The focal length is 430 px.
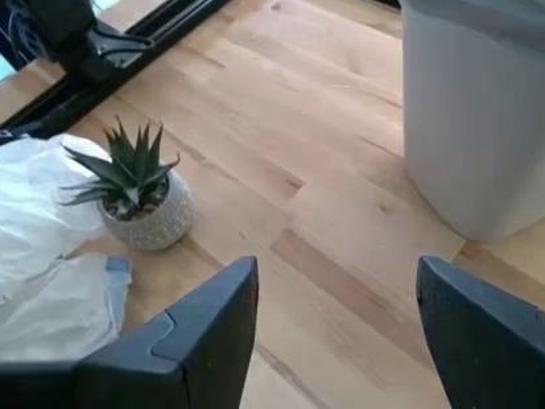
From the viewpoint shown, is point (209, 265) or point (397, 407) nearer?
point (397, 407)

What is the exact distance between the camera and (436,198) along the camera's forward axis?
1.371 ft

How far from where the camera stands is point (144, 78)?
0.646 meters

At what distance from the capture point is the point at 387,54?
1.879ft

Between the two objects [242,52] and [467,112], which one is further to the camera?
[242,52]

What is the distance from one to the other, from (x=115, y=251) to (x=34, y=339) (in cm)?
12.2

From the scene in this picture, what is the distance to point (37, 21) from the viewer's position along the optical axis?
0.513 meters

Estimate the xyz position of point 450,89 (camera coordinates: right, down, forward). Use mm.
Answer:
(122, -79, 284)

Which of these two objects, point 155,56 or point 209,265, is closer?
point 209,265

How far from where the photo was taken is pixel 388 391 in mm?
364

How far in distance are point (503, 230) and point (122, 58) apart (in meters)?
0.556

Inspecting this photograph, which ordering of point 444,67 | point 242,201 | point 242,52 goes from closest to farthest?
point 444,67, point 242,201, point 242,52

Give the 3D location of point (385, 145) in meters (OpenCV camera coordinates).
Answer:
(0.134, -0.069, 0.496)

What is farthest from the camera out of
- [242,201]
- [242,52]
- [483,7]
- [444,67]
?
[242,52]

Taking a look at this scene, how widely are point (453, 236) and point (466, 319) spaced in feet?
1.227

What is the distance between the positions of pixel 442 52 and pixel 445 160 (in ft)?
0.373

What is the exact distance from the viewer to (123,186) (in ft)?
1.366

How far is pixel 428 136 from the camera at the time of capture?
36.2cm

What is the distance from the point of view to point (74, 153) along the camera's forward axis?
1.384 feet

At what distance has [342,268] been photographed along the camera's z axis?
0.430 meters

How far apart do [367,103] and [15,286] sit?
426mm

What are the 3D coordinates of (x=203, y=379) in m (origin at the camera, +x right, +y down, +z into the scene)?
(-0.010, 0.026, 0.064)

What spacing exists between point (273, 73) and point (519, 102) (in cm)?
40.5
